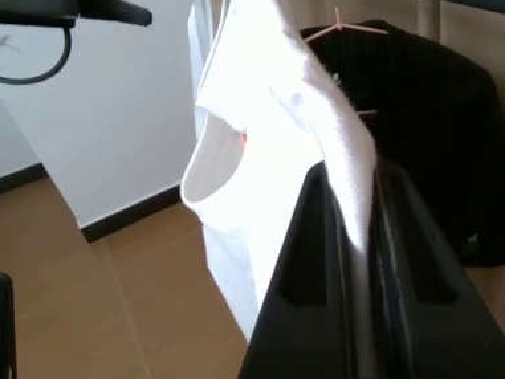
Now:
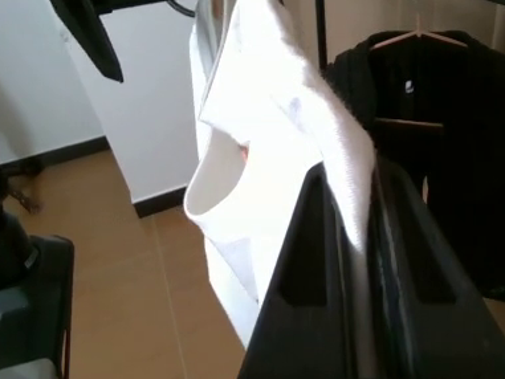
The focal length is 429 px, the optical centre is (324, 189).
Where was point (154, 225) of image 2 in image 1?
[105, 249]
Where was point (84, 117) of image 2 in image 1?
[14, 146]
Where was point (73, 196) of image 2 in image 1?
[13, 230]
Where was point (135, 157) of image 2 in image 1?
[76, 180]
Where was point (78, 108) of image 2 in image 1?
[7, 136]
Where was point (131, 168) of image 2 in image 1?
[74, 194]
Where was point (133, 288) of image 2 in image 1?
[89, 316]
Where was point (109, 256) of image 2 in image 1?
[60, 287]
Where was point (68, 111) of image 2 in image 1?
out of view
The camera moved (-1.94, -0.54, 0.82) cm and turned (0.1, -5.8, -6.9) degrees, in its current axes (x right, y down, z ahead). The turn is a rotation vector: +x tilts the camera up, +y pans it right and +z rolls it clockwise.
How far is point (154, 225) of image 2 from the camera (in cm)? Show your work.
Match in image 1: (105, 249)
Lens distortion: small
Without the rotation = (105, 249) rotated by (-0.1, 5.8, 6.9) degrees = (152, 224)
Shift in x = 152 - 154 = -2 px, too small to triangulate
Depth by eye ~ 209.5 cm
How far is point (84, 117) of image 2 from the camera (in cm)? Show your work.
Match in image 1: (14, 146)
Lens distortion: too large to triangulate
Depth by eye ~ 245.4 cm
